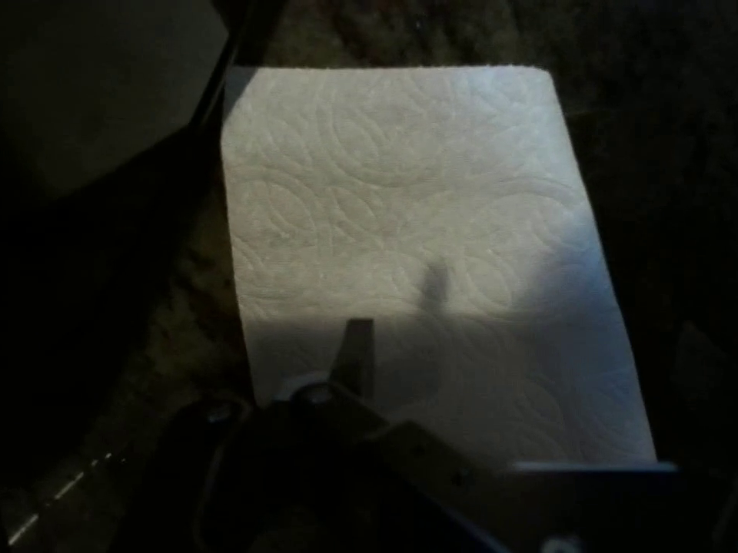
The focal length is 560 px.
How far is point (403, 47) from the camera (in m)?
0.215
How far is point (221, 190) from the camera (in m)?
0.242
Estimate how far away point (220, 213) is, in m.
0.247
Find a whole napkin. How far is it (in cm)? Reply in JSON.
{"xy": [411, 221], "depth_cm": 22.7}
